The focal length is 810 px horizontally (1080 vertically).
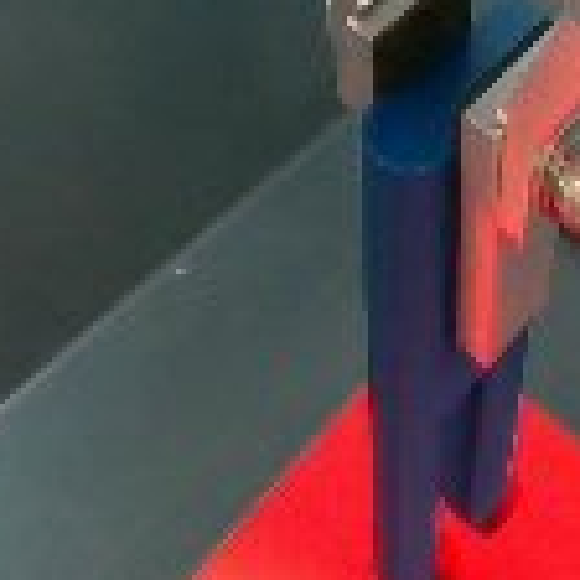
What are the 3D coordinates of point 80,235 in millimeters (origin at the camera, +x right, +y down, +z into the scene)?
(-79, -14, 330)

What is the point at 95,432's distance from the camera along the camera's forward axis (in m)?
0.31

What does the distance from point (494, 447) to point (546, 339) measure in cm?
15.1

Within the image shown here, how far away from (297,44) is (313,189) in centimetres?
4.8

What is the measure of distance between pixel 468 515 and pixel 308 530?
0.164 feet

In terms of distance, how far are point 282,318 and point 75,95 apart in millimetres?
98

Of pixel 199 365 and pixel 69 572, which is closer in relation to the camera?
pixel 69 572

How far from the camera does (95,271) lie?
1.107 feet

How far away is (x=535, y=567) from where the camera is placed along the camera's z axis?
21.0 centimetres

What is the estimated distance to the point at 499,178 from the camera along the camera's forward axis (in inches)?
4.63

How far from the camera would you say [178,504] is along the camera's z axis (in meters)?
0.29

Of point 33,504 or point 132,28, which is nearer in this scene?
point 33,504

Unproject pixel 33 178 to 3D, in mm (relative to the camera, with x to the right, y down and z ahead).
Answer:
(-91, -29, 314)

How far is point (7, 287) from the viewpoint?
0.32 m

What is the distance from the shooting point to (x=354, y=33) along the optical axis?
0.13 meters

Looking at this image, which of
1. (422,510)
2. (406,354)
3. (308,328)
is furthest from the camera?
(308,328)

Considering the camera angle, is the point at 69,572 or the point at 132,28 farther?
the point at 132,28

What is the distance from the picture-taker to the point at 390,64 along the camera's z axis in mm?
128

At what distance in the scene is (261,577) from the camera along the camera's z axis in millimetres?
216

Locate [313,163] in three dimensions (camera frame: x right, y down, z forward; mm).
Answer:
(12, -44, 390)

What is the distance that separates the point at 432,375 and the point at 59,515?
189 mm

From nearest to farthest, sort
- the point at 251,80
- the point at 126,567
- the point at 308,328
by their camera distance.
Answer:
1. the point at 126,567
2. the point at 308,328
3. the point at 251,80

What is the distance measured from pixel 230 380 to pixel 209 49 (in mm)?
104
